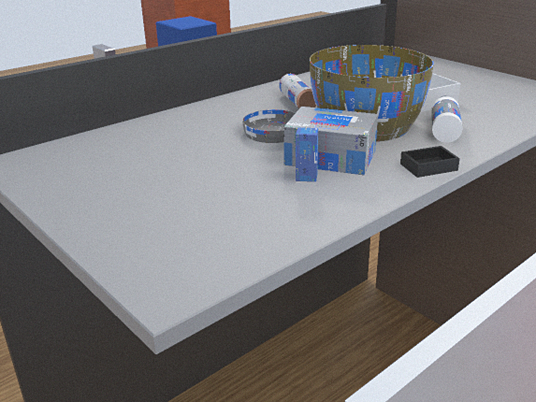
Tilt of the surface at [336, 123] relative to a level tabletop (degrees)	0
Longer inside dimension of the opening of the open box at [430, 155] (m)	0.07
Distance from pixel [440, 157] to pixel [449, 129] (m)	0.09
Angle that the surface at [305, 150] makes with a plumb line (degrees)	0
